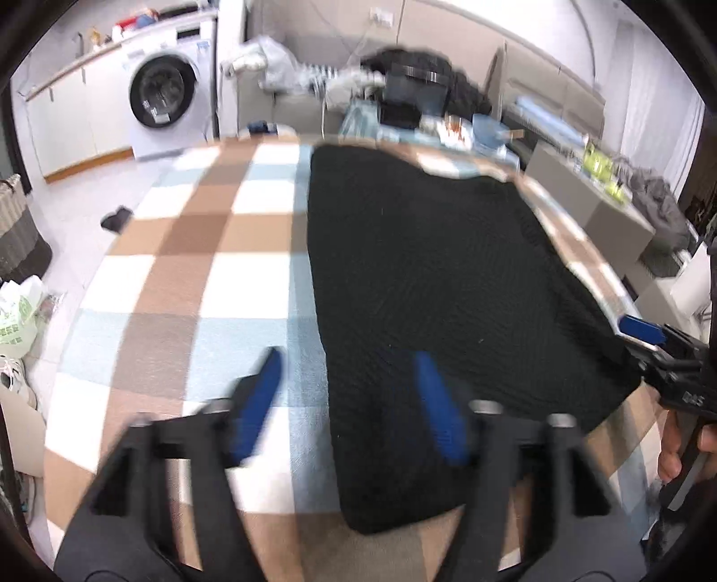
At which pixel can you see a black garment, and how far away, in m? Don't guess: give n/a if it isn't shown.
(x=429, y=286), 0.189 m
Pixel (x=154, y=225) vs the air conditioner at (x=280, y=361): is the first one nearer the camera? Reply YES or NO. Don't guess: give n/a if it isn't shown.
n/a
Which one is closer to the lens, pixel (x=333, y=363) or pixel (x=291, y=386), in this image? Answer in a sentence.
Of pixel (x=333, y=363) and pixel (x=291, y=386), the shallower in depth is pixel (x=333, y=363).
